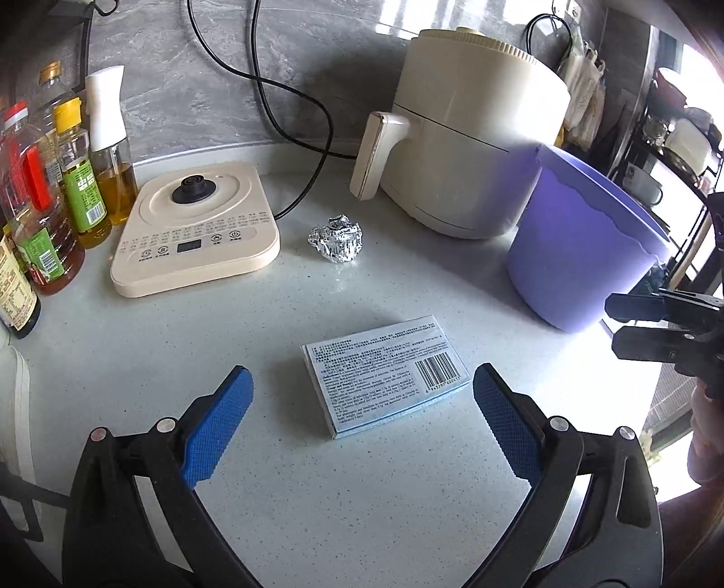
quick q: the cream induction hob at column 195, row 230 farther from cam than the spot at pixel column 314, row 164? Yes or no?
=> no
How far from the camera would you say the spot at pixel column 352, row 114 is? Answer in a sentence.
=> The distance between the lens and the spot at pixel column 352, row 114 is 38.4 centimeters.
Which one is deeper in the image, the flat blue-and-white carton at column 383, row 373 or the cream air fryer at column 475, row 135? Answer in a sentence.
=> Comparing how far the cream air fryer at column 475, row 135 and the flat blue-and-white carton at column 383, row 373 are from the camera, the farther is the cream air fryer.
